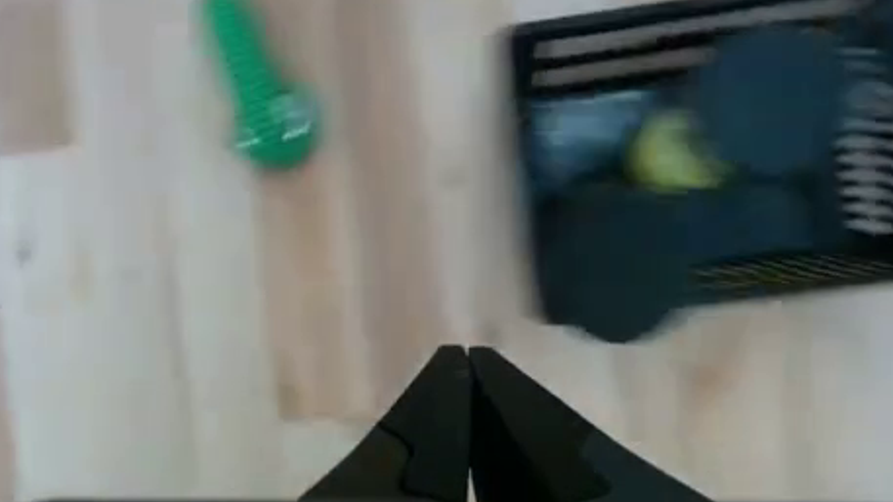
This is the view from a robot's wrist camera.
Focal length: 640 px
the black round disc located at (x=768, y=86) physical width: 42 millimeters
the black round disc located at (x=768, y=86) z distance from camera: 182 millimeters
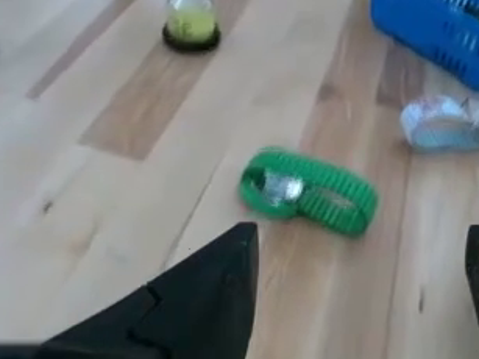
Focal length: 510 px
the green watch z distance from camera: 297 millimeters
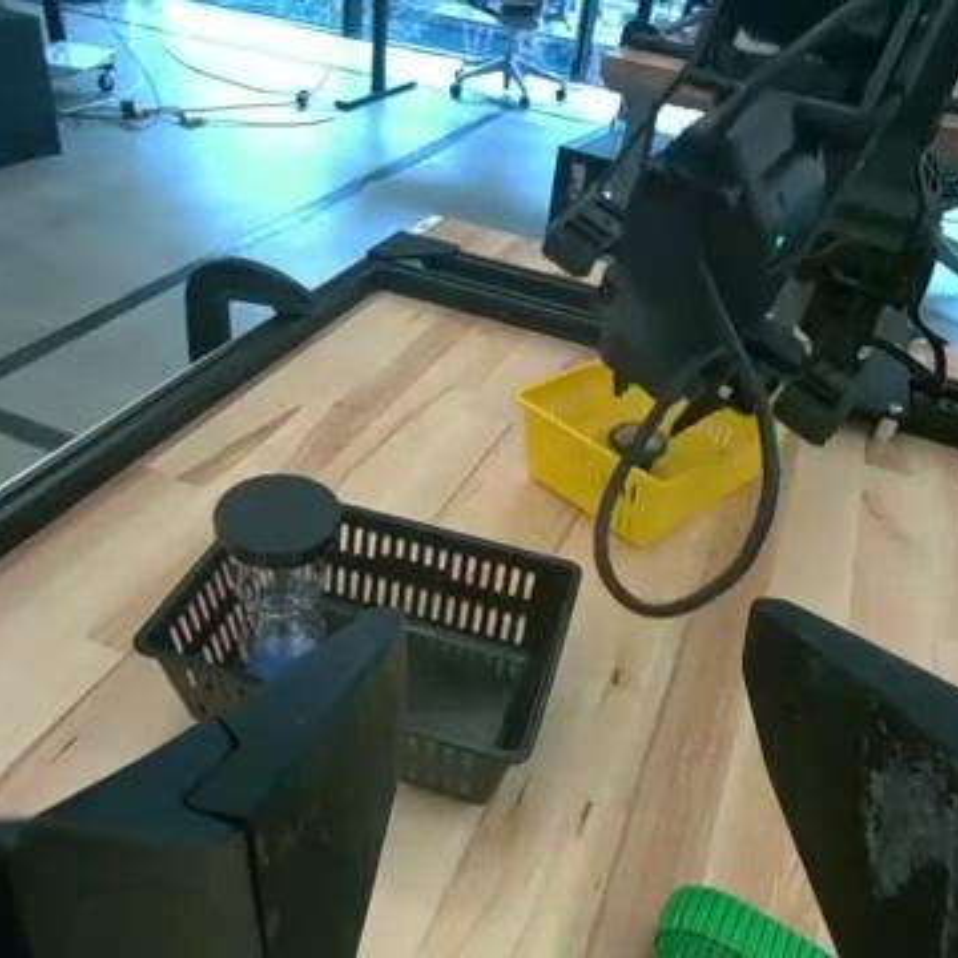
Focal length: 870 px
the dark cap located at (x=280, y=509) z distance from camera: 317 millimeters
